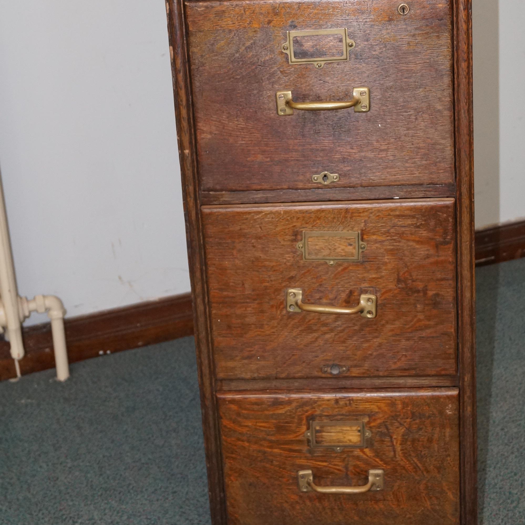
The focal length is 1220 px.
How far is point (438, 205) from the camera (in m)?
1.71
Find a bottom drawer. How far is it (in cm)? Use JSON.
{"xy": [344, 464], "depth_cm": 181.5}
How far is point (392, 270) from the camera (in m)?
1.74
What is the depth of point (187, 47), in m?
1.69
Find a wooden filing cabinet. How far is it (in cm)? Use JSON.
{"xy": [325, 107], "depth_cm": 167.2}
